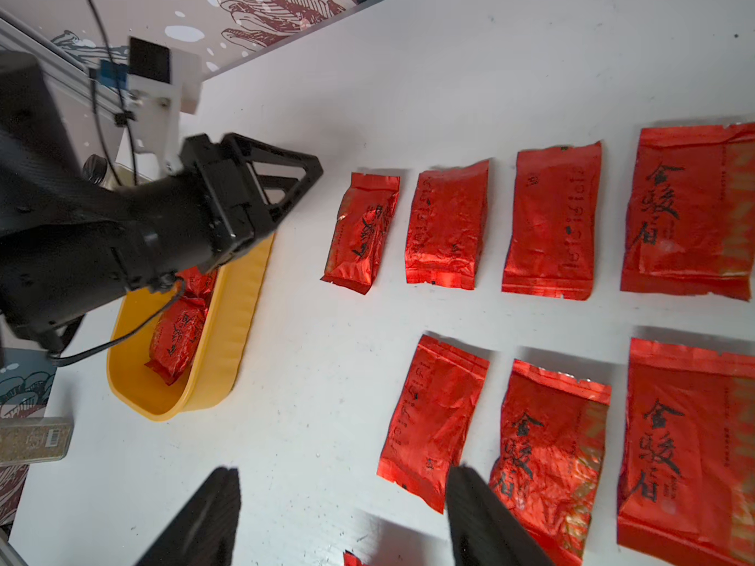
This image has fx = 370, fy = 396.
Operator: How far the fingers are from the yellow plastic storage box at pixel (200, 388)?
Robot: ~29.6 cm.
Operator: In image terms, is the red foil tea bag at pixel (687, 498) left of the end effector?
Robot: No.
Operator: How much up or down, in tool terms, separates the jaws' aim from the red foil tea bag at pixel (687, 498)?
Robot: Down 9.3 cm.
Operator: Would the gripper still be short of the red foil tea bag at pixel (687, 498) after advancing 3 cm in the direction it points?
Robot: Yes.
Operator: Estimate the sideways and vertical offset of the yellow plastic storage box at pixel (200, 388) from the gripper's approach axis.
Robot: Left 13.5 cm; down 16.2 cm.
